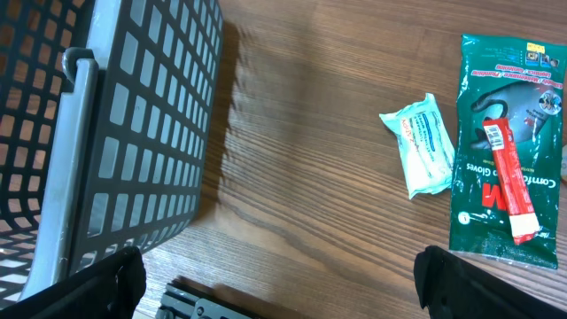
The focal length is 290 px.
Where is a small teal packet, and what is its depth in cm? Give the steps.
Pixel: (416, 125)
Opposite edges: (407, 106), (438, 192)
Size in pixels = sqrt((438 - 407)**2 + (192 - 106)**2) = 91 px
Real size ~ 11.5 cm
Distance from the camera = focal length * real size / size in pixels = 290 * 11.5 / 91 = 36.6 cm
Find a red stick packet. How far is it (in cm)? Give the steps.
Pixel: (524, 224)
Opposite edges: (496, 119), (528, 240)
Size in pixels = sqrt((528 - 496)**2 + (240 - 119)**2) = 125 px
Real size ~ 15.2 cm
Distance from the camera = focal length * real size / size in pixels = 290 * 15.2 / 125 = 35.3 cm
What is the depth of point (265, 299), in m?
0.388
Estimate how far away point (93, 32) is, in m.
0.168
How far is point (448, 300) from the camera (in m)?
0.082
